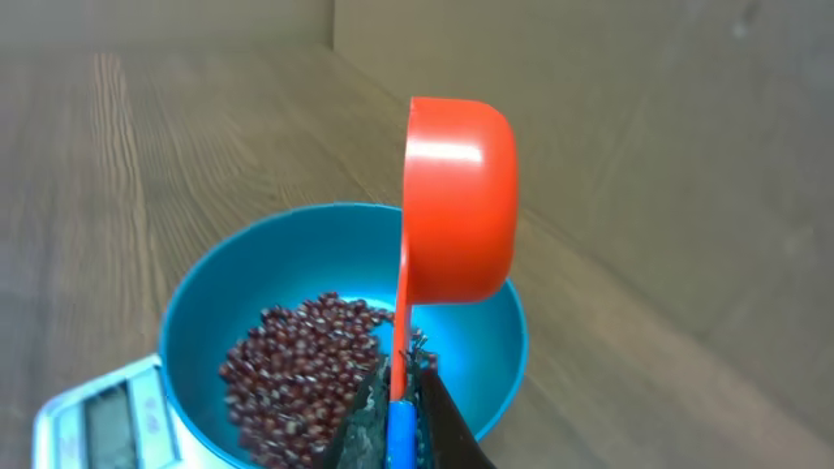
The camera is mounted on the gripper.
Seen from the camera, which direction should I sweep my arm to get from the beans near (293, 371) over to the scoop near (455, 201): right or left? right
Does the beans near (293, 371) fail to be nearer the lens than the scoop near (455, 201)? yes
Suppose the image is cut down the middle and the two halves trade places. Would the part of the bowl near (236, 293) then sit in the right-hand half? yes
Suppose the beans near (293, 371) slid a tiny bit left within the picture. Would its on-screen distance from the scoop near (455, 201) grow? yes
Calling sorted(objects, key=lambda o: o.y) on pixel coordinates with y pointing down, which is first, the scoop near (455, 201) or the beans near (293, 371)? the scoop
